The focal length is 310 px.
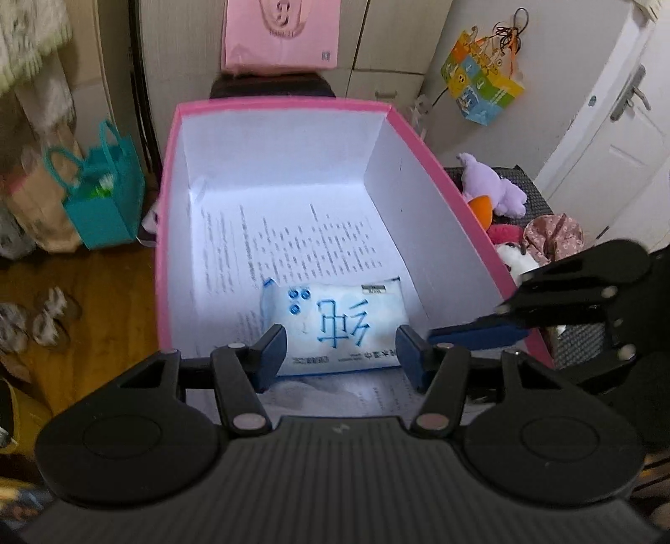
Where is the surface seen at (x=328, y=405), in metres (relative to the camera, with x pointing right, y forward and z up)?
(-0.007, 0.204, -0.104)

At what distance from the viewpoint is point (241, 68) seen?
0.701 m

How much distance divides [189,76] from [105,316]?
0.816 m

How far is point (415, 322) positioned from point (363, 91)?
3.529ft

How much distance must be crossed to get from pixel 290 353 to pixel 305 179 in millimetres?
194

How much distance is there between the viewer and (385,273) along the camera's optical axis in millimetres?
294

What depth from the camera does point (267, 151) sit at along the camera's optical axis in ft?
0.937

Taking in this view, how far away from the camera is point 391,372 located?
239 mm

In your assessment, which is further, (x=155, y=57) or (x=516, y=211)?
(x=155, y=57)

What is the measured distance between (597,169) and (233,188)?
1.148 metres

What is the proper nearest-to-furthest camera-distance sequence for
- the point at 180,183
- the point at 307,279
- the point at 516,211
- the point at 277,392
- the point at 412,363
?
the point at 412,363, the point at 277,392, the point at 180,183, the point at 307,279, the point at 516,211

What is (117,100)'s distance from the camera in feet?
2.650

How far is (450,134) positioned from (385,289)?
105.7 cm

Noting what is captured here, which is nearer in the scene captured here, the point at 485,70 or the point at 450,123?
the point at 485,70

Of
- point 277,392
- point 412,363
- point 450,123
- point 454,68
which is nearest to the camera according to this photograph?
point 412,363

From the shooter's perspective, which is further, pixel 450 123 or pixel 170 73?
pixel 450 123

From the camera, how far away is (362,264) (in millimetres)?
296

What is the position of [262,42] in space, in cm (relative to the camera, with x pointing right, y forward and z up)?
(-19.9, 66.4, 57.1)

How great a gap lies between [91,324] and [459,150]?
1.454 m

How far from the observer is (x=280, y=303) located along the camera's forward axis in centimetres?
23.4

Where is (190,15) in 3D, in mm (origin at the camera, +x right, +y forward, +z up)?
(-411, 597, 678)

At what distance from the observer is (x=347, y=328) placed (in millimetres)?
239

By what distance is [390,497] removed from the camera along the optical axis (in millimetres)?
37
